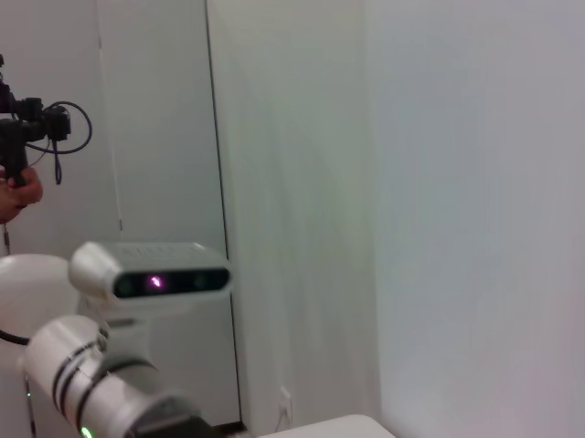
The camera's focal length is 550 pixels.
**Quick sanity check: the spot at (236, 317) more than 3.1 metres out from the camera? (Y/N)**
N

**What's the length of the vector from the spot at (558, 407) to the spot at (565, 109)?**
0.27 metres

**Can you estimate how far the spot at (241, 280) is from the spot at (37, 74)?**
0.93 metres

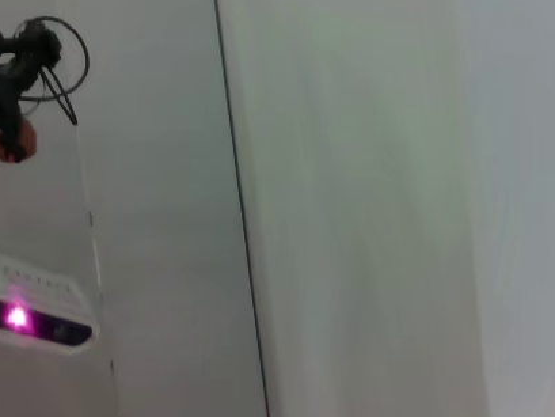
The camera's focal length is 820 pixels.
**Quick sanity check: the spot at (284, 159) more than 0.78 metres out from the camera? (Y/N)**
Y

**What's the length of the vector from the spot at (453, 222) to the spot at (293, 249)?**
0.66 metres

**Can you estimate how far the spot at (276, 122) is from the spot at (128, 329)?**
0.66 metres

